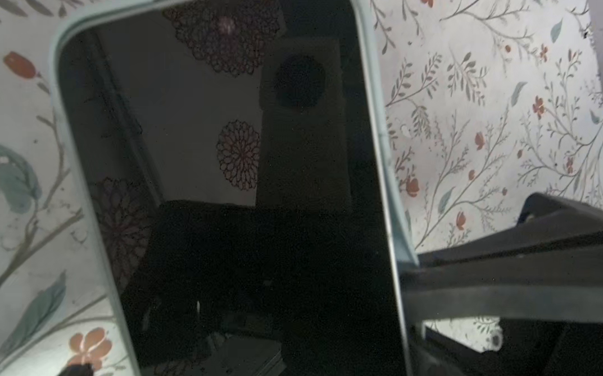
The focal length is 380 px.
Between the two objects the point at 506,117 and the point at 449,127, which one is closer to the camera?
the point at 449,127

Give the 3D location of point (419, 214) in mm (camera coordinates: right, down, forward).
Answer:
(71, 15, 244)

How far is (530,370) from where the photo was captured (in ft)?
0.41

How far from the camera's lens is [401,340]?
4.08 inches

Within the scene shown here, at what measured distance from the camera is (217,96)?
0.09 meters

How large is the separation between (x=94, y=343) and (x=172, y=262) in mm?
58

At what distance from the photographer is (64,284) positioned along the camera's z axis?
0.403 feet

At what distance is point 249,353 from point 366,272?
39 millimetres

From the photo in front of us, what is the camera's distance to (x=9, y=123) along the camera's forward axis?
0.365ft

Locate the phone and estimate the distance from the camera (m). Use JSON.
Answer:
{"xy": [236, 215], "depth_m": 0.096}

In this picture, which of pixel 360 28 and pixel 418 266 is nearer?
pixel 360 28

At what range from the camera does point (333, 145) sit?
0.09m

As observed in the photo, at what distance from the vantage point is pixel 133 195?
95 mm

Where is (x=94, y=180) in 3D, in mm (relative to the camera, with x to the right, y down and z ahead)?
(-54, -2, 93)

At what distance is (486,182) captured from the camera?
0.29m

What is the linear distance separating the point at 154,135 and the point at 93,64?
2.1 cm

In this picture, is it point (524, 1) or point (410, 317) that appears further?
point (524, 1)
